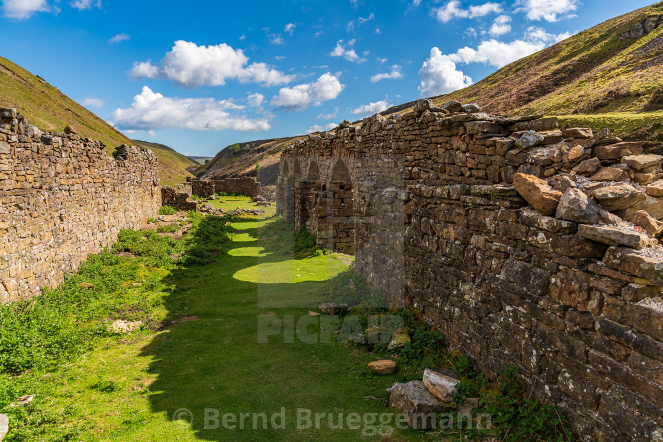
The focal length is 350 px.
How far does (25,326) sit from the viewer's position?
20.1ft

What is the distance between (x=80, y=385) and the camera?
5.09 m

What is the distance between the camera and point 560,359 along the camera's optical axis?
3668mm

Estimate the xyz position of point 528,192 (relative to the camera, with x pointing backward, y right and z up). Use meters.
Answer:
(-4.16, 2.34, 0.35)

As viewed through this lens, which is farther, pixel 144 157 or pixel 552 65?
pixel 552 65

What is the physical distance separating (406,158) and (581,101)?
17.6m

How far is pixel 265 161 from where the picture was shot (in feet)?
208

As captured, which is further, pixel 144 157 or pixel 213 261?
pixel 144 157

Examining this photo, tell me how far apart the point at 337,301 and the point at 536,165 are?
217 inches

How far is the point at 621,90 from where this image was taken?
59.7 ft

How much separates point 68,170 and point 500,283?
1117 centimetres

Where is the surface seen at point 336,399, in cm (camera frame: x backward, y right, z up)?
(-503, 7, -256)

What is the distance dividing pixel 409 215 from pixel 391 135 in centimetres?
219

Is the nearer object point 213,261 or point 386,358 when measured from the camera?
point 386,358

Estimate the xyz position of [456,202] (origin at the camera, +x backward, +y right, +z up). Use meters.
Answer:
(-5.62, 2.00, 0.29)

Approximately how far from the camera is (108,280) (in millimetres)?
9359

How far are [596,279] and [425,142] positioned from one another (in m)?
4.07

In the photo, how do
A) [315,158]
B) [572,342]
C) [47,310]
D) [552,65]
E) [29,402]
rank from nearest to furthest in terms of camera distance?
[572,342]
[29,402]
[47,310]
[315,158]
[552,65]

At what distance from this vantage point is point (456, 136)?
582 cm

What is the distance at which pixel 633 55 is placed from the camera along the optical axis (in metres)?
24.2

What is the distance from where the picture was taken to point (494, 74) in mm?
49000

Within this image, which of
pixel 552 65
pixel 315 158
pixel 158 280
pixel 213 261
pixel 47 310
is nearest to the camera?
pixel 47 310

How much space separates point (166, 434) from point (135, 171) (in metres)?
14.8
